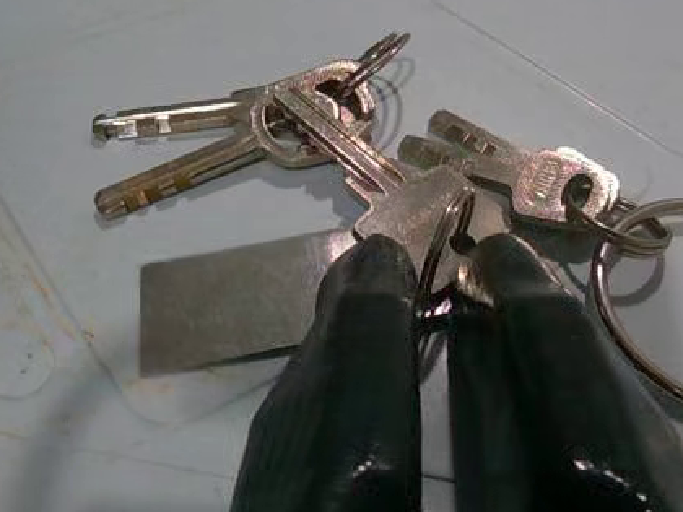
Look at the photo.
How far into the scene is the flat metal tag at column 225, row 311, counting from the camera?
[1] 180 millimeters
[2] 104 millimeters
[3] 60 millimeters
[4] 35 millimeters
2
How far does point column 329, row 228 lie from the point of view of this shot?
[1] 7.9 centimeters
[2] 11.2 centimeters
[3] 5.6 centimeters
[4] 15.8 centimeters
2
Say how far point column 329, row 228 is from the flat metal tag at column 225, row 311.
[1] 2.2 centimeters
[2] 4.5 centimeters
1
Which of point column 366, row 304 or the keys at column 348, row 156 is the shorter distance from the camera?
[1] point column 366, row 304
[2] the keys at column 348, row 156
1
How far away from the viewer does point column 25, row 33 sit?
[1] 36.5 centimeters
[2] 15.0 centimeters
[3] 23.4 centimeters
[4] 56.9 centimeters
2
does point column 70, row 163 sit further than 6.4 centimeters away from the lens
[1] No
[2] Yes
2
